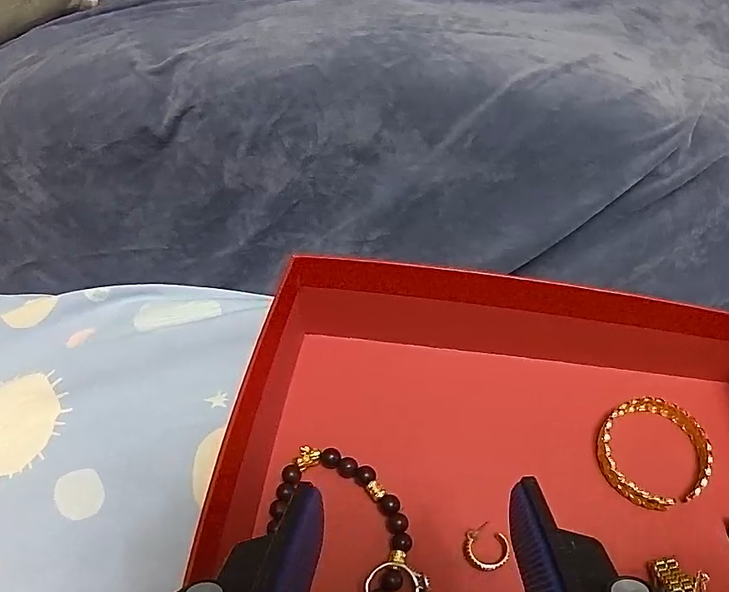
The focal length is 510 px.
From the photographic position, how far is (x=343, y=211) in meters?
0.667

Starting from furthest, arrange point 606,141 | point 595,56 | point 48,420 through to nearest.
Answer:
point 595,56 → point 606,141 → point 48,420

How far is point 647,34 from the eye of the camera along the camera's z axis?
0.741 metres

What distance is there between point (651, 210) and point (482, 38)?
12.85 inches

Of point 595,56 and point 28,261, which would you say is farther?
point 28,261

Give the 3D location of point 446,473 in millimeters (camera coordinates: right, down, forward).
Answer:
(33, 72, 199)

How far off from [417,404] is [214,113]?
1.753 feet

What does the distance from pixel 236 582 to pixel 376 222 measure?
0.608 m

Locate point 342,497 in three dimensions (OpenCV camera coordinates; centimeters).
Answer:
(-1.0, 7.8, 19.2)

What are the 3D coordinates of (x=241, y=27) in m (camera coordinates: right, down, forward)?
(-0.187, -0.397, 0.674)

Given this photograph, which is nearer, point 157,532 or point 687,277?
point 157,532

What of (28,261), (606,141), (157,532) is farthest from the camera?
(28,261)

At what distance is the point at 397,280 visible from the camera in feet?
0.729

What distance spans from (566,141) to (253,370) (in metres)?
0.554

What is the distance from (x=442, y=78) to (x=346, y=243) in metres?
0.248

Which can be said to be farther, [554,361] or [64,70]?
[64,70]

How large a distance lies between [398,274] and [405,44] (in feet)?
1.653

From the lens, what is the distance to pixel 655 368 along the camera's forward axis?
0.230 m

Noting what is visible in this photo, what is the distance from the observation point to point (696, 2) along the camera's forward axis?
775mm

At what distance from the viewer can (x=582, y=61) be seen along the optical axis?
613mm

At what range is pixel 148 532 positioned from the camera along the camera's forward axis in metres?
0.178

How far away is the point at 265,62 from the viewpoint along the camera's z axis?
23.74 inches

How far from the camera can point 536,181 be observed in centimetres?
62.3
